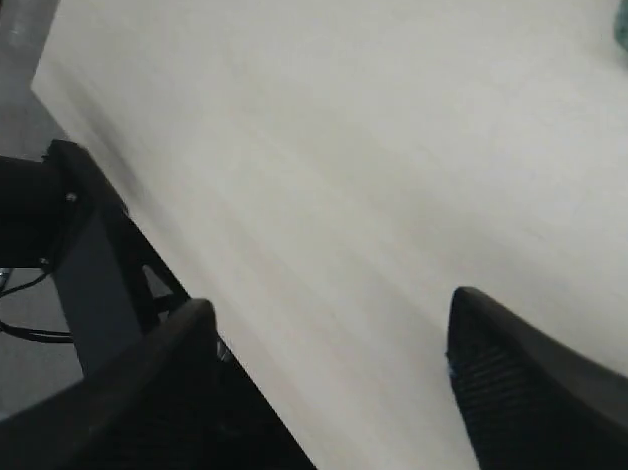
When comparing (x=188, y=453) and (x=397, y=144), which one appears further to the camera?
(x=397, y=144)

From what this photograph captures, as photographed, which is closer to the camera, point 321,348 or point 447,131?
point 447,131

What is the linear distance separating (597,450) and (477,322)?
4.1cm

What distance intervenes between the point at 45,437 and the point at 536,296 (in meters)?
0.222

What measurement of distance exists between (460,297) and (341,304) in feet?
0.635

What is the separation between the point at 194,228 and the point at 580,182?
27.2 centimetres

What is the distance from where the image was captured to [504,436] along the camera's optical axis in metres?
0.091

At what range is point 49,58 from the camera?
0.564 meters

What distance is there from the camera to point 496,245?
0.815 feet

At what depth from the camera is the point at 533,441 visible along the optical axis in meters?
0.079

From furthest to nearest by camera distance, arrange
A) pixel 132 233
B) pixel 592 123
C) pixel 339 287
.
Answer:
pixel 132 233 → pixel 339 287 → pixel 592 123

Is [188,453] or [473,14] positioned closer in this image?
[188,453]

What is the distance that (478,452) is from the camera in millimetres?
106

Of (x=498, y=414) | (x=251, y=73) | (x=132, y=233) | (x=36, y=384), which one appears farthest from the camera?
(x=36, y=384)

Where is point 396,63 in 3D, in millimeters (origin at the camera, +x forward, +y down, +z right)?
(286, -100, 48)

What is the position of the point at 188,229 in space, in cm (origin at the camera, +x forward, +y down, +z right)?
(39.5, -0.5, -10.0)

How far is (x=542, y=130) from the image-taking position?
0.237 m

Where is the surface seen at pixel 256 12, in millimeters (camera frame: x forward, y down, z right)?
(359, -164, -42)

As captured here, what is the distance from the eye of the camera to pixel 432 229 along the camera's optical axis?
0.269 meters

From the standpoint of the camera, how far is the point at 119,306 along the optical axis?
41.2cm

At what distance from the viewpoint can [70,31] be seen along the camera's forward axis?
535mm

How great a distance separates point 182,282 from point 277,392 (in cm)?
12.6

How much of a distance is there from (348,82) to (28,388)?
7.029 ft
